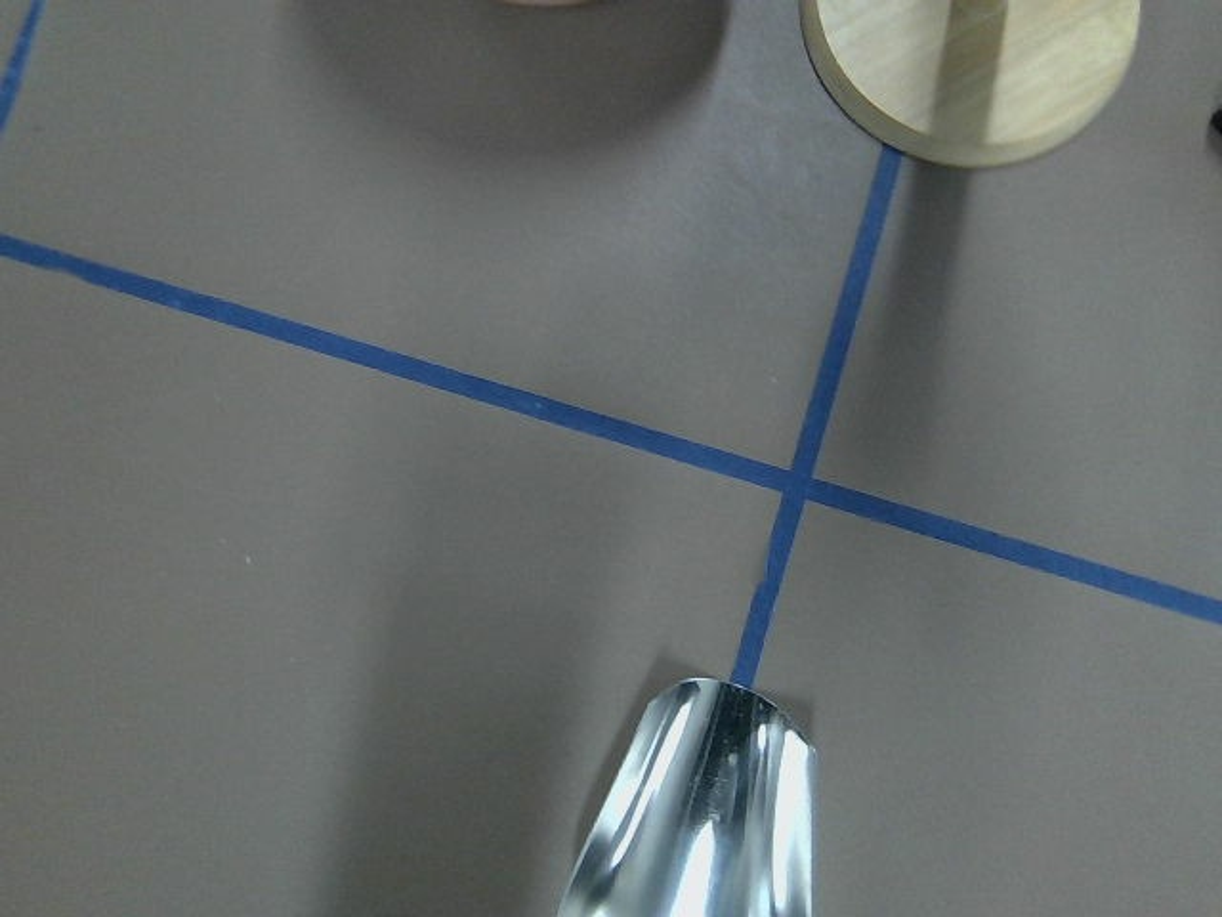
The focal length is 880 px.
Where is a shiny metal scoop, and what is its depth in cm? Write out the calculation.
Location: (701, 831)
Edge pixels: (608, 797), (814, 797)
Size in pixels = 814 − 608 = 206 px
Real size ≈ 8.3 cm
Distance = focal length × real size / size in pixels = 880 × 8.3 / 206 = 35.5 cm
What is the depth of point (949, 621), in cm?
37.2
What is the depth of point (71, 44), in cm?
41.2
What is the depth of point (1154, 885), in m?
0.359
